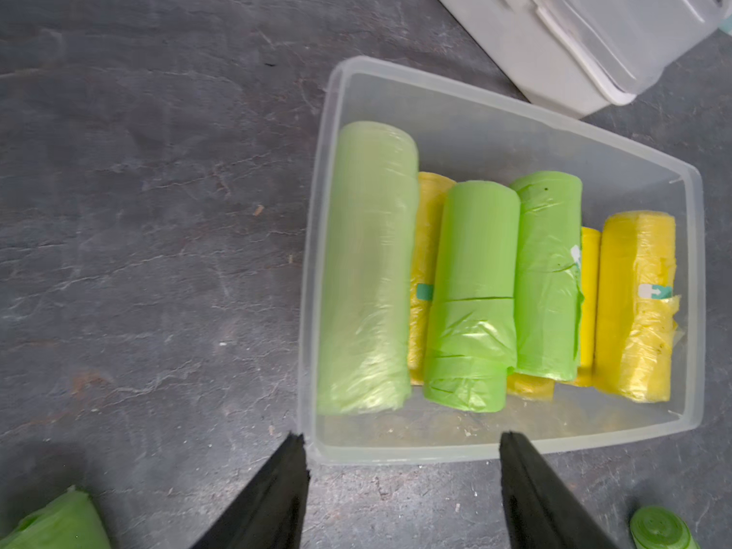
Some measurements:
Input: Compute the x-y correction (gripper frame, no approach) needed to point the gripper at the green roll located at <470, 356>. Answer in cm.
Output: To line the gripper up with the green roll located at <470, 356> in its own frame, it should move 3.9 cm to the right and 3.1 cm down.
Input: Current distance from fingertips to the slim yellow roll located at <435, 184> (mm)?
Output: roughly 173 mm
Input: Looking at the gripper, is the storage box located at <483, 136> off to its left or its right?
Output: Easy: right.
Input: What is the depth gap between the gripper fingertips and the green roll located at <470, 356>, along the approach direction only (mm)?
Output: 78 mm along the approach axis.
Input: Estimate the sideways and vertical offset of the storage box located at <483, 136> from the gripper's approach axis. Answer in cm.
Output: The in-plane displacement from the gripper axis to the storage box located at <483, 136> amounts to 6.0 cm to the right and 6.5 cm up.
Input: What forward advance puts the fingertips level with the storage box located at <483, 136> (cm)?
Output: The storage box located at <483, 136> is 18.2 cm ahead.
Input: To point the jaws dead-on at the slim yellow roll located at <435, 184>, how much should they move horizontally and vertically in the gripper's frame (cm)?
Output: The sideways and vertical offset from the gripper's axis to the slim yellow roll located at <435, 184> is 2.5 cm to the right and 3.6 cm up.
